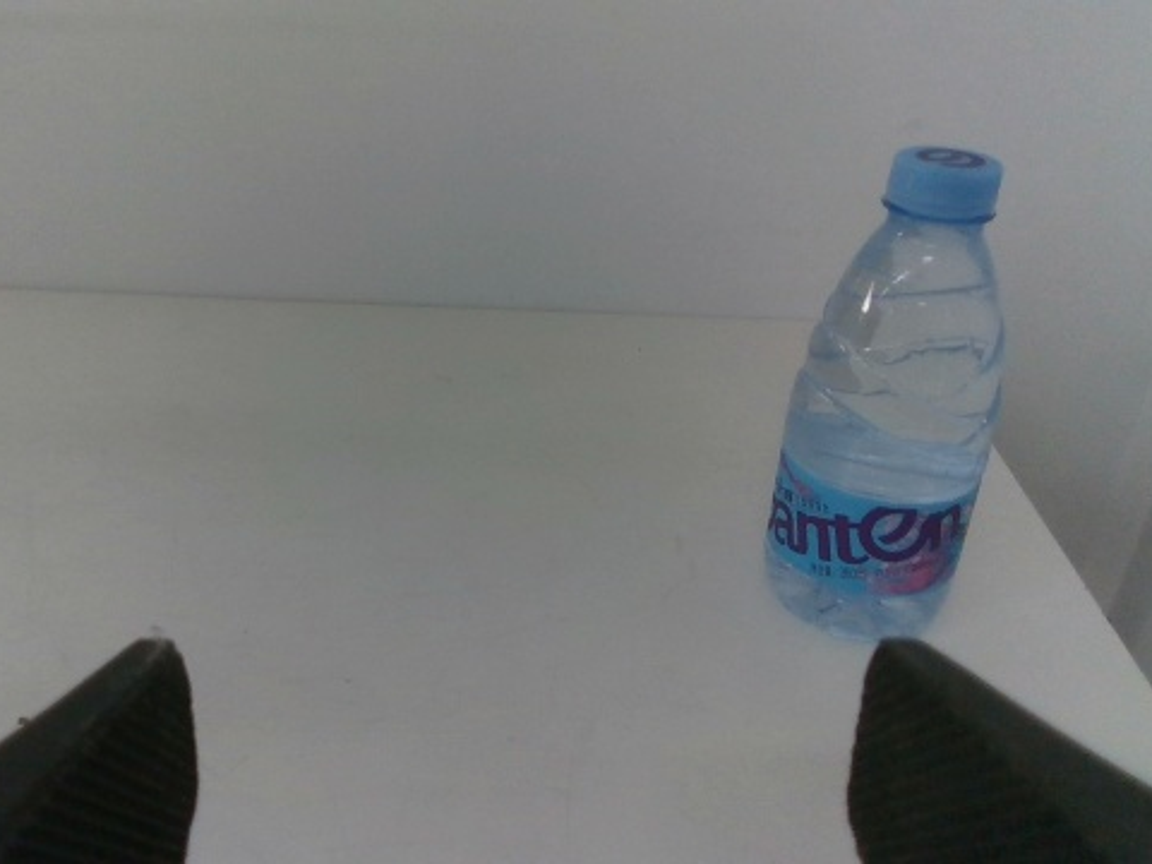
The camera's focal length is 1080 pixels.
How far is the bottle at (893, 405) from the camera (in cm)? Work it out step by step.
Actual span ≈ 16.4 cm
Opposite edges: (845, 634), (948, 150)
Span in pixels = √((948 − 845)² + (634 − 150)²) = 495 px
Distance = focal length × actual span ÷ span in pixels = 1080 × 16.4 ÷ 495 = 35.8 cm
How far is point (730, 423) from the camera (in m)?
0.522
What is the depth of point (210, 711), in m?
0.344
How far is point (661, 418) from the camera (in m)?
0.525
